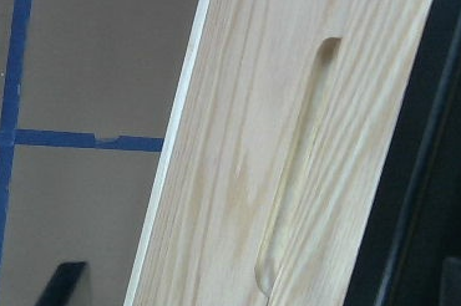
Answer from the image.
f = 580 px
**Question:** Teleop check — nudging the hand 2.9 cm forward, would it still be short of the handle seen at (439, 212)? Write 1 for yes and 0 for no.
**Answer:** 0

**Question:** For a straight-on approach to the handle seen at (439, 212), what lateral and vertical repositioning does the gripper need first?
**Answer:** right: 5.0 cm, up: 1.5 cm

